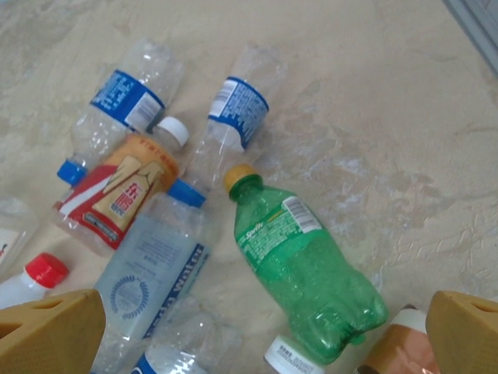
Which side of the photo, top or bottom, should a crop start from so that the brown Nescafe bottle located at (399, 362) disappears before the green bottle located at (329, 302)?
=> bottom
Which way should the gripper move sideways to bump into the brown Nescafe bottle located at (399, 362), left or right, from the camera's view?
=> right
